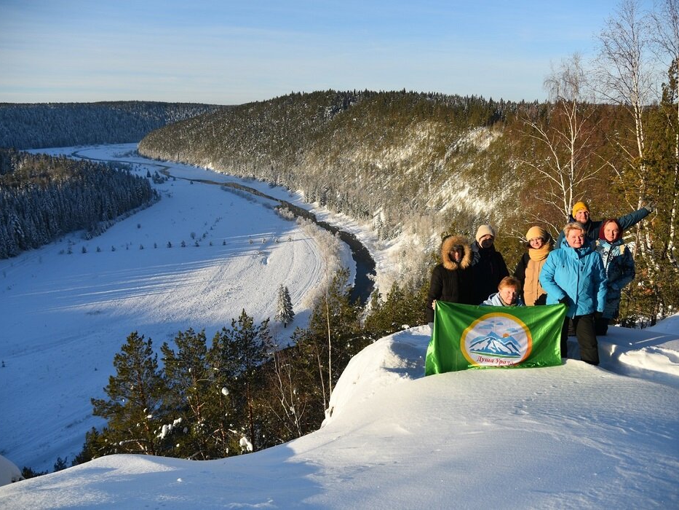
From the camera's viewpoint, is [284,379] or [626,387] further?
[284,379]

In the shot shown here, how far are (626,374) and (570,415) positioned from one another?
176cm

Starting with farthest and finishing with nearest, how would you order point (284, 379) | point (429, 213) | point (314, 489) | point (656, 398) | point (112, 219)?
point (112, 219)
point (429, 213)
point (284, 379)
point (656, 398)
point (314, 489)

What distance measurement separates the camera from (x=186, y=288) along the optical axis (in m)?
41.9

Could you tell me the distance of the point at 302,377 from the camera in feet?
51.8

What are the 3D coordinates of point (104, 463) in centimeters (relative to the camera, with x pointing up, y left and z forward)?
(-223, 252, 487)

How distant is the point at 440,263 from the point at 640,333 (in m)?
3.07

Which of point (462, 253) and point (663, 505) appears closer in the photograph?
point (663, 505)

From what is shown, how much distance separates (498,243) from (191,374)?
11.4m

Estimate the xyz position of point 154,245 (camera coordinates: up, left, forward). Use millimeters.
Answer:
(1250, 23554, 57695)

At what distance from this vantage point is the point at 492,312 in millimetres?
5704

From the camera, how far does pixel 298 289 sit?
4081 centimetres

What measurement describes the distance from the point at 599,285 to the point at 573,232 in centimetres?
78

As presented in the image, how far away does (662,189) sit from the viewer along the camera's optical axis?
10.3 m

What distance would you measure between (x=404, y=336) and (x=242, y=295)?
33369mm

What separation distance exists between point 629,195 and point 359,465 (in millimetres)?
10259

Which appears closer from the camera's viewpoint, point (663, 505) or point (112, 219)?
point (663, 505)

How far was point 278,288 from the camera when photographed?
4032 cm

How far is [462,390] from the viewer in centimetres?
513

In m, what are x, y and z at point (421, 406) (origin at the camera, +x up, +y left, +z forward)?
(-1.67, -0.91, 4.91)

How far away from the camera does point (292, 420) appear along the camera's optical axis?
1249cm

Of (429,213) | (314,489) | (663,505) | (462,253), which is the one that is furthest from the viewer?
(429,213)

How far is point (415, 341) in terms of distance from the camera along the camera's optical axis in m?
7.68
